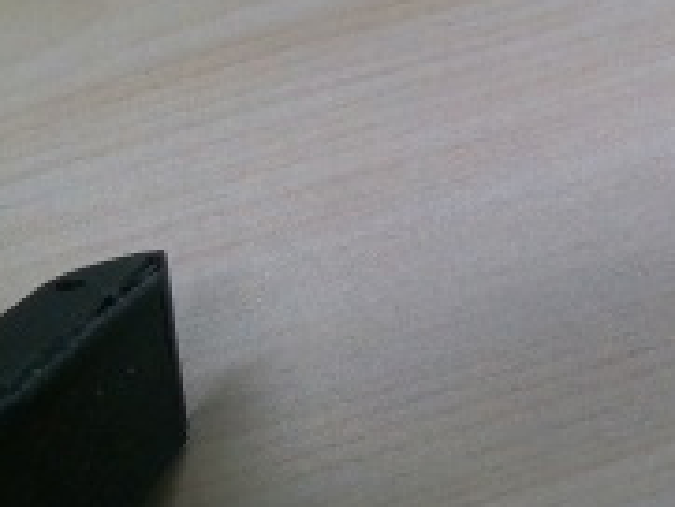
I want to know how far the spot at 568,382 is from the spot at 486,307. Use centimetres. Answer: 1.4 centimetres.
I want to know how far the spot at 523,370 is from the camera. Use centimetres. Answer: 9.8 centimetres.
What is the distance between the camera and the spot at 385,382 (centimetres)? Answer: 10.1 centimetres.
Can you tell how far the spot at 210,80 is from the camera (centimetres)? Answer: 12.5 centimetres.
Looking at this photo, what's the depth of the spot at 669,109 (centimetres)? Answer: 10.9 centimetres.
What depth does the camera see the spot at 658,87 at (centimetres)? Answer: 11.1 centimetres.
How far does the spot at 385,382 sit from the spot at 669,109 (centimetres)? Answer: 5.6 centimetres.
